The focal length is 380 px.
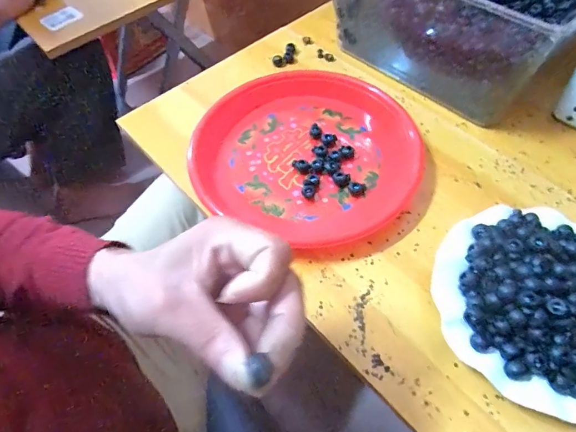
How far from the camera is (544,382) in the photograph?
11.60 inches

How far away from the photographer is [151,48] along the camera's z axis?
43.84 inches

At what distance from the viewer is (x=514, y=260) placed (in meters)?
0.33

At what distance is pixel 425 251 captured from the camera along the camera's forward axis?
381 mm

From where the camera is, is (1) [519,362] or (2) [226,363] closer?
(2) [226,363]

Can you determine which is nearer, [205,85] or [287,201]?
[287,201]

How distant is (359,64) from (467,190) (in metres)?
0.25

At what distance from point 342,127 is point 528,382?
32.4cm

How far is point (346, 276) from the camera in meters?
0.37

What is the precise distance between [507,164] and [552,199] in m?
0.06

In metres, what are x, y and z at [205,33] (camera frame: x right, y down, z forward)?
(-0.320, -0.708, 1.474)

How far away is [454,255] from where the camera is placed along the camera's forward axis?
0.36 metres

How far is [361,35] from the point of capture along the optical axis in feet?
1.73

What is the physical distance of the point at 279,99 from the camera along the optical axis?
0.49m

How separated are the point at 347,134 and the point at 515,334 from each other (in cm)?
28.0

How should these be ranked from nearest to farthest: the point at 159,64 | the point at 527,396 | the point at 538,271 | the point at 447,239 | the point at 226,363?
the point at 226,363
the point at 527,396
the point at 538,271
the point at 447,239
the point at 159,64

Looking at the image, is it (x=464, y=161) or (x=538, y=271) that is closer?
(x=538, y=271)

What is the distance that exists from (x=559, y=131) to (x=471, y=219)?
0.21 meters

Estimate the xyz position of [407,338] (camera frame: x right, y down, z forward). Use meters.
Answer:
(0.106, 0.108, 0.336)

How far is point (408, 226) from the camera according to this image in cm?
39.9

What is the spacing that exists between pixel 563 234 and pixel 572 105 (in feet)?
0.59

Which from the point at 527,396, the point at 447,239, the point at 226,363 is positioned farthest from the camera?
the point at 447,239

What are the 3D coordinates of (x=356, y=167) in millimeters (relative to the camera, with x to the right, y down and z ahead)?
(78, -55, 433)
